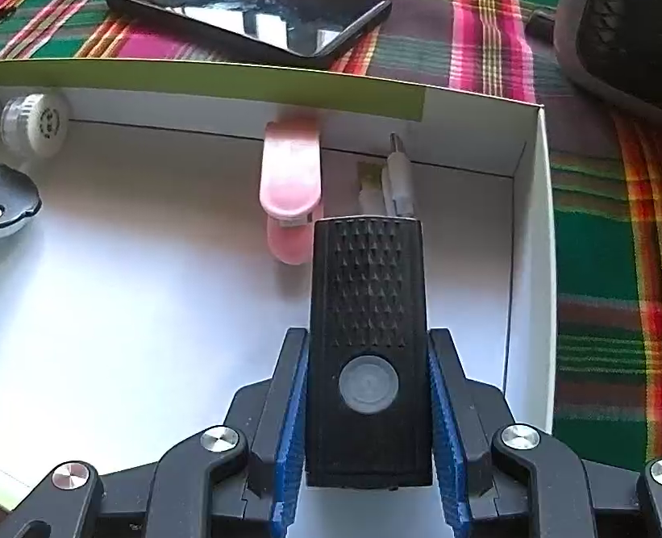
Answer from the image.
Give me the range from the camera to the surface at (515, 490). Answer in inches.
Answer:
2.9 inches
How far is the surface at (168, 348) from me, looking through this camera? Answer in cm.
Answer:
14.4 centimetres
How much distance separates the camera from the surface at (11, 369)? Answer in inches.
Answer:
5.5 inches
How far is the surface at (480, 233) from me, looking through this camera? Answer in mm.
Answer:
158 millimetres
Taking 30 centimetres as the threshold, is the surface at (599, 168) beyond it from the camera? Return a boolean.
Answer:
False
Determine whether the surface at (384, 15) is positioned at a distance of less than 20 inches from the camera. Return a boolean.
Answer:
True
